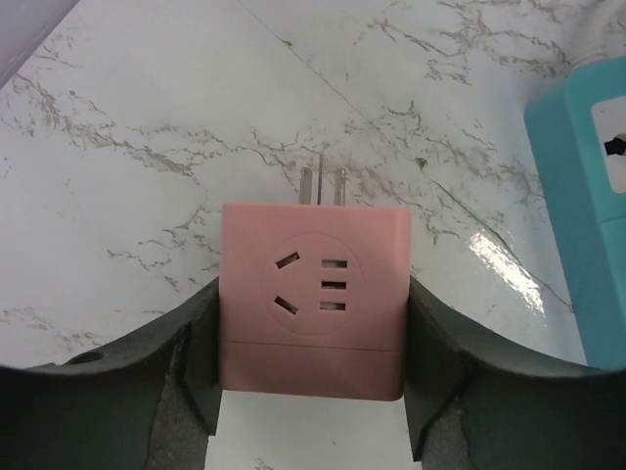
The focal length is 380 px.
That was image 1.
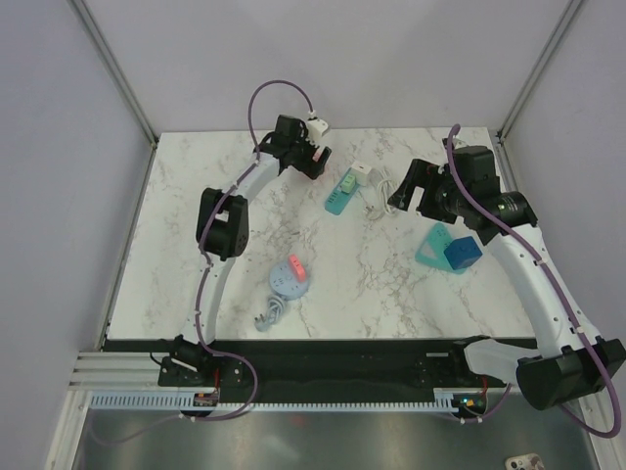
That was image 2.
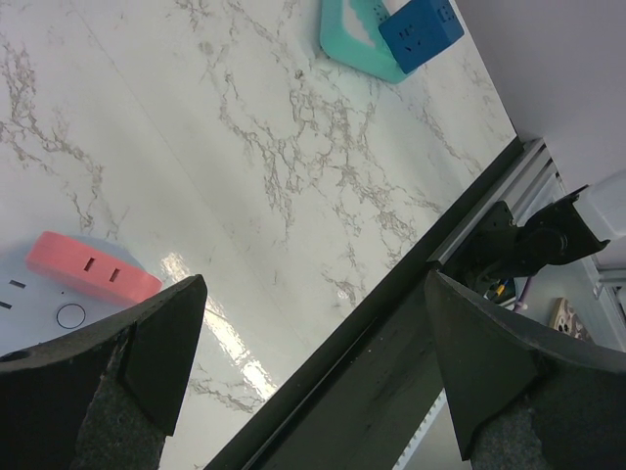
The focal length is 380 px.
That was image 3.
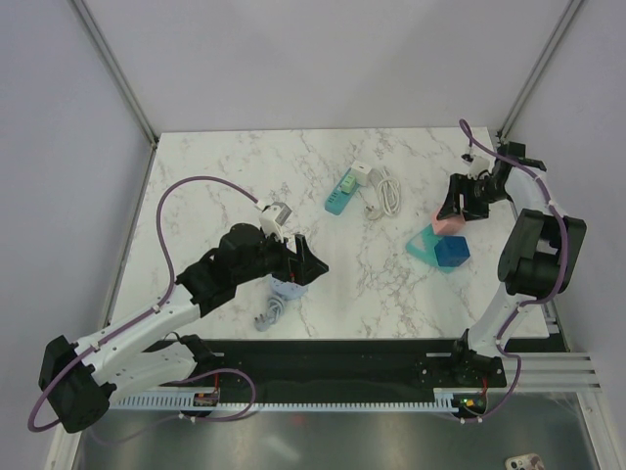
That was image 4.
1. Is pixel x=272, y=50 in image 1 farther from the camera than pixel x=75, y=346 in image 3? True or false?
true
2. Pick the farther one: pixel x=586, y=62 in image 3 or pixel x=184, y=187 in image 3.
pixel x=586, y=62 in image 3
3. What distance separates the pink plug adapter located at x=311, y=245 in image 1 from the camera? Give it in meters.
0.116
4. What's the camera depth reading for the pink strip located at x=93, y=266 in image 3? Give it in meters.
0.191
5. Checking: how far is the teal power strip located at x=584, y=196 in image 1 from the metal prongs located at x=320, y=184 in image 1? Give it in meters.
0.104
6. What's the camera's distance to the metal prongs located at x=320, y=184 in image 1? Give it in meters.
0.176
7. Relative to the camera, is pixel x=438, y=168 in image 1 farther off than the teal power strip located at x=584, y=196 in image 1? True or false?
true
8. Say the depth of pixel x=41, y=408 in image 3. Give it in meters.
0.062
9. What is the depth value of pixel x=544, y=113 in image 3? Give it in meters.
0.656
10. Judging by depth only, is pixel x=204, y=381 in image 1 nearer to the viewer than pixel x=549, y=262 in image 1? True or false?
true
